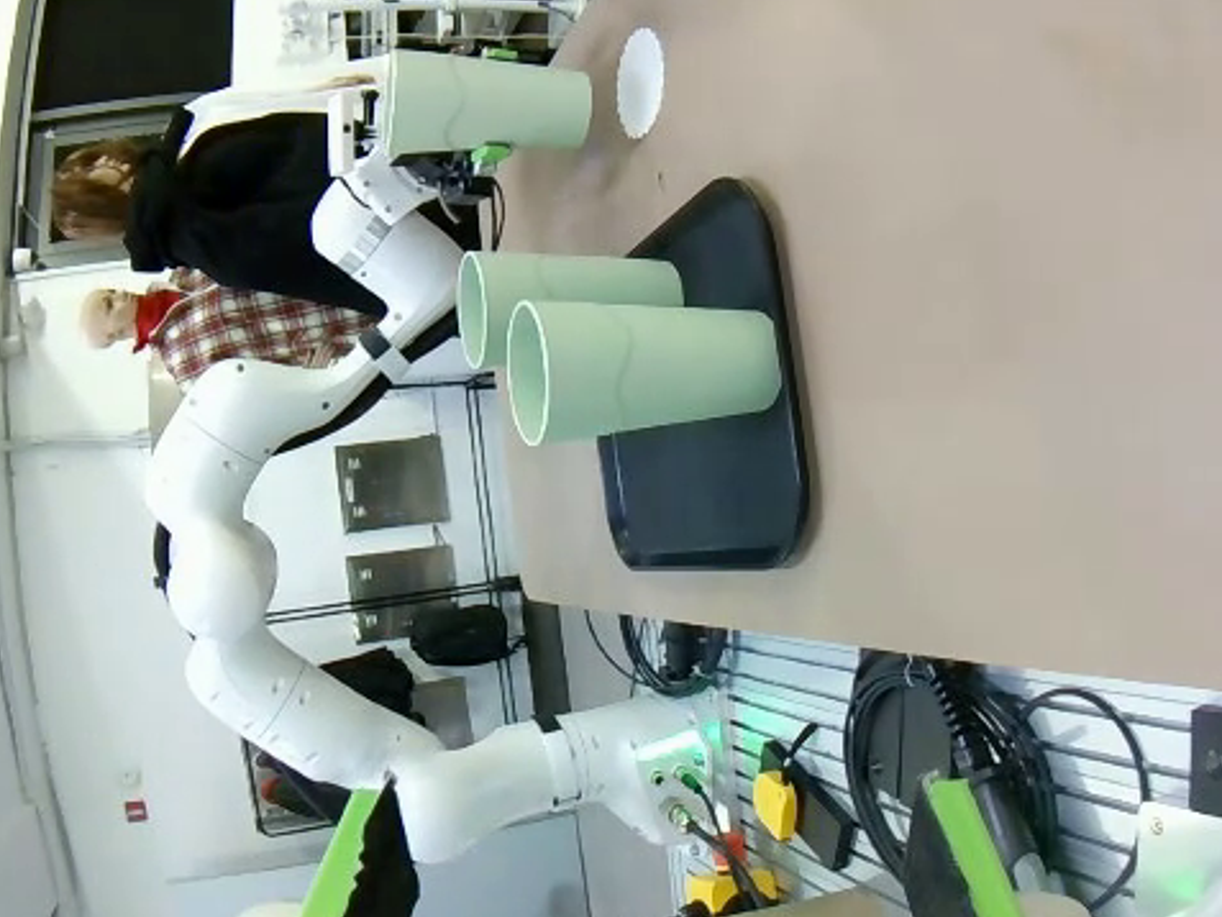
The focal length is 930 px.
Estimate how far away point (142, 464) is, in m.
3.94
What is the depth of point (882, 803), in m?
0.77
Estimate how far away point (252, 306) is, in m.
2.19
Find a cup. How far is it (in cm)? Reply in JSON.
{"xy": [593, 372], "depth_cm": 51.3}
